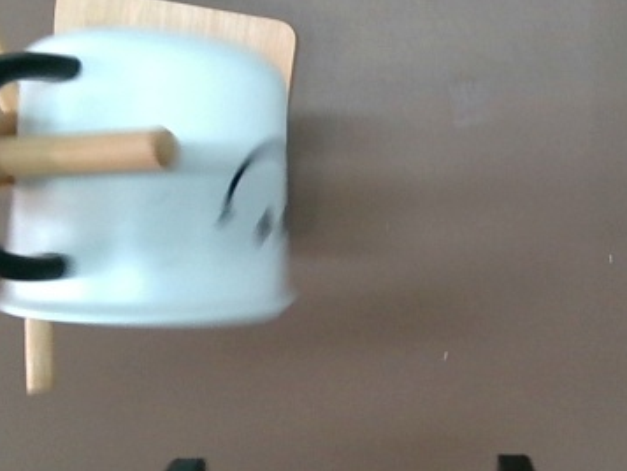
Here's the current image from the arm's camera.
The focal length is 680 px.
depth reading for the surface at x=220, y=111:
8.3 inches
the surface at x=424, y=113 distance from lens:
18.9 inches
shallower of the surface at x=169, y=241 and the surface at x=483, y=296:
The surface at x=169, y=241
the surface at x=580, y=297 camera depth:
19.7 inches
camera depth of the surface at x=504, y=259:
19.6 inches
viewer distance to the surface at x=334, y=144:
19.2 inches
